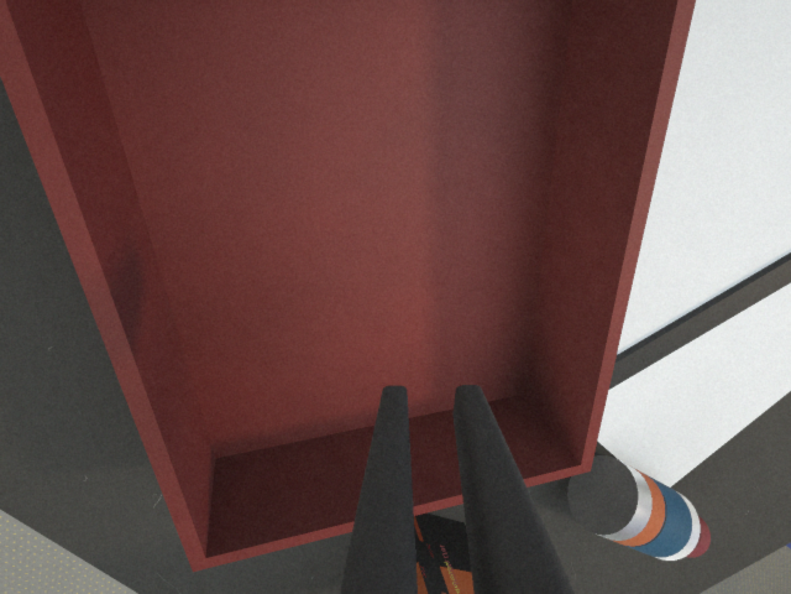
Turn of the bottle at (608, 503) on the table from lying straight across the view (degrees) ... 38
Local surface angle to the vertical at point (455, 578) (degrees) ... 0
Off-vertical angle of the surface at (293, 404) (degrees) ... 90
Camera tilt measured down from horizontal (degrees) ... 59
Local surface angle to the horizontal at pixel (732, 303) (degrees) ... 0
